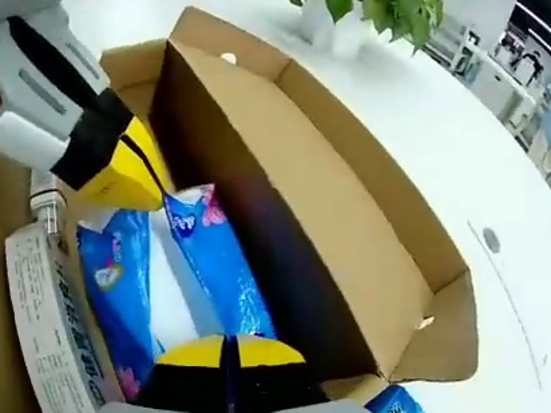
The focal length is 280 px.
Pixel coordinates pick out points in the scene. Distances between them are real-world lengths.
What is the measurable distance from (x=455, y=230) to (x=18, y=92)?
38.6cm

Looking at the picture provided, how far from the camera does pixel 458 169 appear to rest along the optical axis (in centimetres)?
37.0

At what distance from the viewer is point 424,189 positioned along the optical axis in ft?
1.028

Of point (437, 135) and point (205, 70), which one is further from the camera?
point (437, 135)

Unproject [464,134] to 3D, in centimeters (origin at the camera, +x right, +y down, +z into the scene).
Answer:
(38.5, -14.2, 45.9)

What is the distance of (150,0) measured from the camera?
0.563 metres

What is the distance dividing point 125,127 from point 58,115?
0.143ft

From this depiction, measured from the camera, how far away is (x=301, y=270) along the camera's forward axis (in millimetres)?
130

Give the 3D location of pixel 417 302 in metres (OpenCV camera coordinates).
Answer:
(0.102, 0.065, 0.172)

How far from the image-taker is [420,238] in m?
0.223

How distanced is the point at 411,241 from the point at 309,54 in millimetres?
393

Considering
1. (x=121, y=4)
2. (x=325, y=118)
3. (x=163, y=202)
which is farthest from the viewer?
(x=121, y=4)

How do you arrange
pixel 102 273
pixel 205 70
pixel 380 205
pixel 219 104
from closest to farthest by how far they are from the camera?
pixel 102 273 < pixel 219 104 < pixel 205 70 < pixel 380 205

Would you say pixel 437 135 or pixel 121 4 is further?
pixel 121 4

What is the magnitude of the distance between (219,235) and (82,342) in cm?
9.7

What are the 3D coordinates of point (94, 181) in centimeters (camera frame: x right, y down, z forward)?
(-7.8, -1.2, 10.4)

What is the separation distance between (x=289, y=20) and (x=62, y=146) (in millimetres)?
675

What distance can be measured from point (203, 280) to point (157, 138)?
0.175 metres

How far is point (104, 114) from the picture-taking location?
4.35 inches

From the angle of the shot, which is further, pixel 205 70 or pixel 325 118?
pixel 325 118

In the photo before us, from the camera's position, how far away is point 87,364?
0.324ft

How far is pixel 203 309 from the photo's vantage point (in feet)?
0.419

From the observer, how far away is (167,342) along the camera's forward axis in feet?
0.370
